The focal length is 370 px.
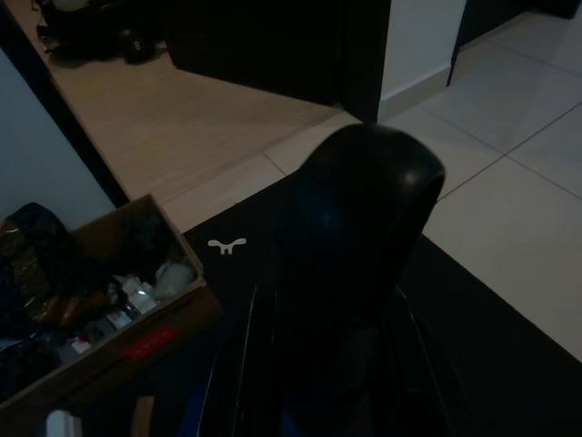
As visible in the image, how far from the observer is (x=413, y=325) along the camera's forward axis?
7.5cm

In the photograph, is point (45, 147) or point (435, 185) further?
point (45, 147)

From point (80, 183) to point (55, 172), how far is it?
2.20 inches

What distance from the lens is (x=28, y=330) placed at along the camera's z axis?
0.710 meters

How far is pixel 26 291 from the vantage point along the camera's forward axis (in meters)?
0.735

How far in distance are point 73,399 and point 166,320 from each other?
0.795 ft

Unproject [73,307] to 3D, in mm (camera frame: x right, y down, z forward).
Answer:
(-434, 189, 732)

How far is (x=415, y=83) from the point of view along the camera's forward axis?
128.1 centimetres

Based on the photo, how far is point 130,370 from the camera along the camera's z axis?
792 mm

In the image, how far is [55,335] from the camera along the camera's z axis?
735mm

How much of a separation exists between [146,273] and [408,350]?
0.950 metres

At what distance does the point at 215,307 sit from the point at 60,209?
1.383ft

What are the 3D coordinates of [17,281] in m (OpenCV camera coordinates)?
(-0.546, 0.139, 0.733)

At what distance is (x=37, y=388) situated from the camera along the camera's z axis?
652 millimetres

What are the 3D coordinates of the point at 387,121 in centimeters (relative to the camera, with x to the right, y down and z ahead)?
(34.5, -32.1, 129.1)

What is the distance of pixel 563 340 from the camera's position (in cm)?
73.1

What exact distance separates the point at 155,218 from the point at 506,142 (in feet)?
3.534

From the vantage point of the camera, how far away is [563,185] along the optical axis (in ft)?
3.293

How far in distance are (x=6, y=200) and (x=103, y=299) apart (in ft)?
0.940

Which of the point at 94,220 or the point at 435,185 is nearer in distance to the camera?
the point at 435,185
